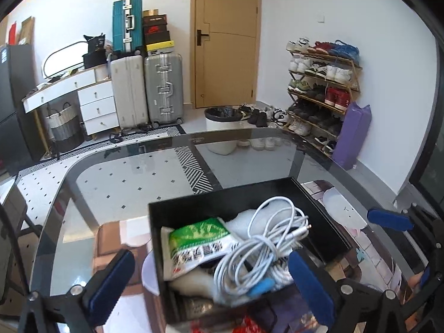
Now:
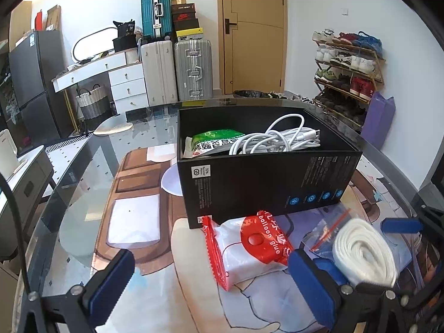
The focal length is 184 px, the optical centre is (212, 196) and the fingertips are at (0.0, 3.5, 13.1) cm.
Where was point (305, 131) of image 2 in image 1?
[294, 228]
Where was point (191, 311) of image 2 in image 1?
out of view
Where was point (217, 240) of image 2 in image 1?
out of view
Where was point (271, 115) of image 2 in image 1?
[254, 193]
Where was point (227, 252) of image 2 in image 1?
out of view
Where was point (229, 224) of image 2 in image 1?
out of view
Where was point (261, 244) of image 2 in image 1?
out of view
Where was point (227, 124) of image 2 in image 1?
[207, 208]
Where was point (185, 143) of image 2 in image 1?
[160, 238]
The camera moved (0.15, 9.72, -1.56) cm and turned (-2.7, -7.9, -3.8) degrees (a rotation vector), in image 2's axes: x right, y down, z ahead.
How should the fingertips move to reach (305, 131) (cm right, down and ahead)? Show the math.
In image 1: (294, 228)
Lens distortion: too large to triangulate
Estimated depth ~ 16.7 cm
Right of the camera ~ 9.8 cm
Down from the camera ~ -6.9 cm
From the fingertips = (right, down, depth) - fingertips = (9.8, -6.9, 16.7) - (0.0, 3.5, 13.1) = (9.8, -10.4, 3.6) cm
Between the fingers? no
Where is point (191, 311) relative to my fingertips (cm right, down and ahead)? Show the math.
In image 1: out of view, so can't triangulate
Estimated depth ~ 11.4 cm
Right of the camera ~ -1.5 cm
Down from the camera ~ 8.3 cm
From the fingertips = (right, down, depth) - fingertips = (-1.5, 8.3, 11.4) - (0.0, 3.5, 13.1) = (-1.5, 4.8, -1.7) cm
Between the fingers? no
